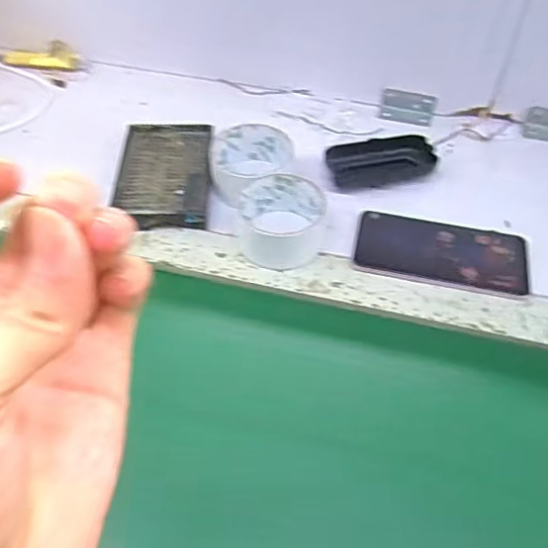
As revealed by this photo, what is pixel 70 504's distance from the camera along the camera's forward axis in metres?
0.162

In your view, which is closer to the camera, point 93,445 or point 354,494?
point 93,445

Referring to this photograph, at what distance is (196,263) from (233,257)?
3.5cm

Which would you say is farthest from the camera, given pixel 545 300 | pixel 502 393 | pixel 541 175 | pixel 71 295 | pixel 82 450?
pixel 541 175

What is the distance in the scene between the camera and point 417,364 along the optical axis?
59.8cm

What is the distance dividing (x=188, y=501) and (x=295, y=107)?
0.466 meters

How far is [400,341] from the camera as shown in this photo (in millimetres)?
607

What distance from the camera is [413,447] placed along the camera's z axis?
60.2 cm

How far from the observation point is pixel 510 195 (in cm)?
57.1

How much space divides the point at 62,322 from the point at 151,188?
41.9 centimetres

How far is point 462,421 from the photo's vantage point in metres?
0.566

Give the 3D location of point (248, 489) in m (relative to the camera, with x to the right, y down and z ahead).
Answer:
(-0.029, 0.245, 0.643)

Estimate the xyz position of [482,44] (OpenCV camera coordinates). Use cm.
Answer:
(22.0, -24.3, 59.5)

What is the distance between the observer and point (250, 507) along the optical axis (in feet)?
2.092

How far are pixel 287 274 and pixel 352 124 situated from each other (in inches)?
8.84

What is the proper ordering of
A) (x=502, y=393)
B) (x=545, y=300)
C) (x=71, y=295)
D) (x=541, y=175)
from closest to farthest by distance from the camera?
(x=71, y=295), (x=545, y=300), (x=502, y=393), (x=541, y=175)

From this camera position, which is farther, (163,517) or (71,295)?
(163,517)

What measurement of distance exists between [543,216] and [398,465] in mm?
299

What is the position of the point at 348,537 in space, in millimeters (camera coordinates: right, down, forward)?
(81, 285, 610)

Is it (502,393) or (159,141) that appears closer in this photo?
(502,393)

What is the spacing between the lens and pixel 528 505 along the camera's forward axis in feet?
1.676

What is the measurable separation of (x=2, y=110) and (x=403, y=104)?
457mm

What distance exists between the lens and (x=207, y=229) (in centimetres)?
54.1
